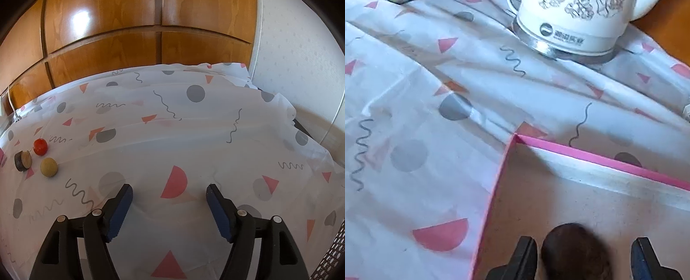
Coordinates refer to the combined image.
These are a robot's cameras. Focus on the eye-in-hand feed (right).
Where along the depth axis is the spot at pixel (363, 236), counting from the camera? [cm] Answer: 15.8 centimetres
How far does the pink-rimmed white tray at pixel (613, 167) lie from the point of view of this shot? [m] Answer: 0.204 metres
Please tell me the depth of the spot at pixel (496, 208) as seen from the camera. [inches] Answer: 7.4 inches
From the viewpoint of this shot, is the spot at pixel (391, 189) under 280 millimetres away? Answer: yes
